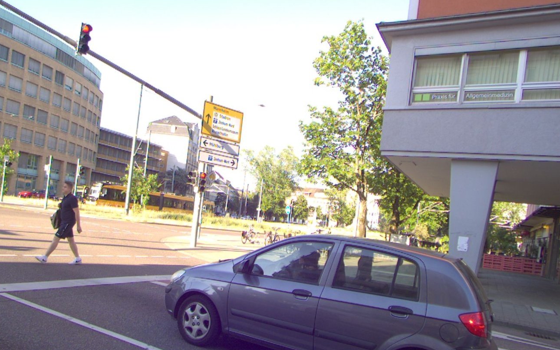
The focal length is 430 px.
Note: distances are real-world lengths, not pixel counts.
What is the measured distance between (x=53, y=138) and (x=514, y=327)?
75.2 m

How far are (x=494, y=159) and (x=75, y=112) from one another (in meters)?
77.2

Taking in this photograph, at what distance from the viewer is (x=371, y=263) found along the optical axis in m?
5.19

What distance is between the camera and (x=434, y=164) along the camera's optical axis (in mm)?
15367

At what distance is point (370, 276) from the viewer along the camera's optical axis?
511 cm

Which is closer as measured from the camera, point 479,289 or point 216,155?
point 479,289

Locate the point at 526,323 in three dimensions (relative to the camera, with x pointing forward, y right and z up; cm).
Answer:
(1024, 571, -334)

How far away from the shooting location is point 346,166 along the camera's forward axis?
26.0m

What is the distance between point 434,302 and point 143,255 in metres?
10.4

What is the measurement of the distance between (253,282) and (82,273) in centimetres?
513

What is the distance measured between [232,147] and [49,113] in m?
62.5

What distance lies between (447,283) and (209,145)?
14.9 meters

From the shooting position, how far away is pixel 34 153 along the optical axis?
6631 cm

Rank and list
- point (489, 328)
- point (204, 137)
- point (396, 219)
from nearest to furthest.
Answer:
point (489, 328)
point (204, 137)
point (396, 219)

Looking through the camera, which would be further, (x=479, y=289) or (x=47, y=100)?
(x=47, y=100)

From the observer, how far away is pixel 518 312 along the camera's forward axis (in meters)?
11.4

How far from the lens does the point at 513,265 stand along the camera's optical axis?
3120 cm

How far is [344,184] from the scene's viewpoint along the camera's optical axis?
90.3ft

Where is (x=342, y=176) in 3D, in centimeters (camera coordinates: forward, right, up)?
(2660, 371, -16)

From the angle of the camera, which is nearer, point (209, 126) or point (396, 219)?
point (209, 126)

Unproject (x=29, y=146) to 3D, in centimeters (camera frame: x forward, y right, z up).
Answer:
(6520, -3966, 448)

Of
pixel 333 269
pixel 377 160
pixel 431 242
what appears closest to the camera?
pixel 333 269

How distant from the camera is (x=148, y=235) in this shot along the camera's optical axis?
69.0ft
